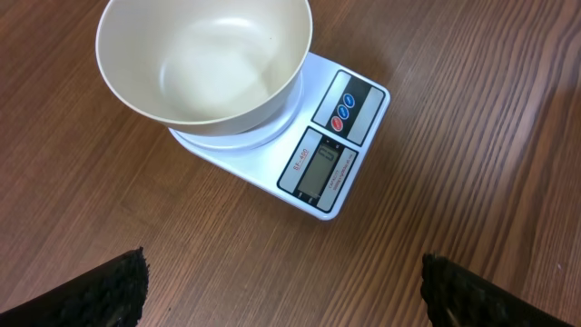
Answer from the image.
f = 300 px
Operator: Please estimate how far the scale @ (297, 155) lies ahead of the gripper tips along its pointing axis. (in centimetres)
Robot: 18.3 cm
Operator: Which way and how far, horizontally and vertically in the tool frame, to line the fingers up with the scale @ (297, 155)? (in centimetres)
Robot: right by 0.6 cm, down by 4.3 cm
